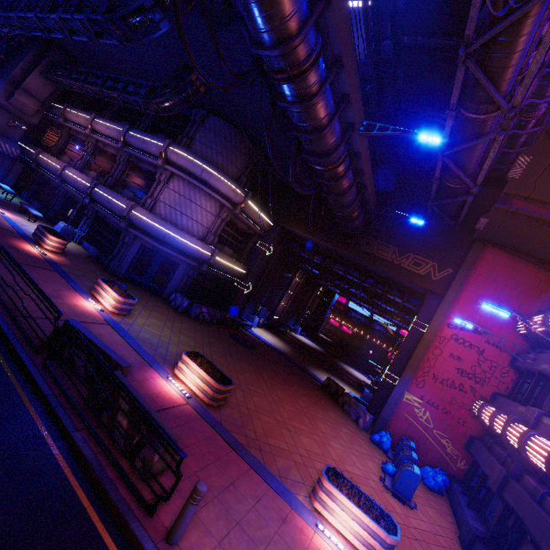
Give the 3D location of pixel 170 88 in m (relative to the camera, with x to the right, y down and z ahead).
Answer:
(-5.87, -10.44, 15.68)

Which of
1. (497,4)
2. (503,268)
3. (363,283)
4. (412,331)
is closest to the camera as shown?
(497,4)

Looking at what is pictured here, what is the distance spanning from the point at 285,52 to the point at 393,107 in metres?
18.4

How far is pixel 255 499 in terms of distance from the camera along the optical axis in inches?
269

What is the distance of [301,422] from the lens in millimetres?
12371

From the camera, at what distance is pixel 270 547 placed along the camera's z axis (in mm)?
5834

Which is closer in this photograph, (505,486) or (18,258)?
(505,486)

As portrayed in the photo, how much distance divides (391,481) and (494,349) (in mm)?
8674

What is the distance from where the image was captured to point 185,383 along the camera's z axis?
10.1m

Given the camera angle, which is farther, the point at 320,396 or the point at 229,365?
the point at 320,396

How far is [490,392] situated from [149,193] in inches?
902

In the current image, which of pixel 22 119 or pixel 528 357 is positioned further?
pixel 22 119

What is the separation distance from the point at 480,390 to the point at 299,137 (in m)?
15.5

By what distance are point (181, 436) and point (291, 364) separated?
14078mm

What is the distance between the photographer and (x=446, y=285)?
17.7 metres

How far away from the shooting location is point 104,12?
9.97 metres

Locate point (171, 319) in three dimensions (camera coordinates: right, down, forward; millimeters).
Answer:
(-5937, 2526, 16085)

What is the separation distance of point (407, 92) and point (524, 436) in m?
18.4

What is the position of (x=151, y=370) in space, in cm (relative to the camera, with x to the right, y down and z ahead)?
(-432, 333, 988)

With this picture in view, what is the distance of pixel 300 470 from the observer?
8.95 metres

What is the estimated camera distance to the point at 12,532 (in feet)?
13.5

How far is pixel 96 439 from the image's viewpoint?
237 inches

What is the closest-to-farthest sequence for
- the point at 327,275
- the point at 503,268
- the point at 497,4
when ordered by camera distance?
the point at 497,4, the point at 503,268, the point at 327,275
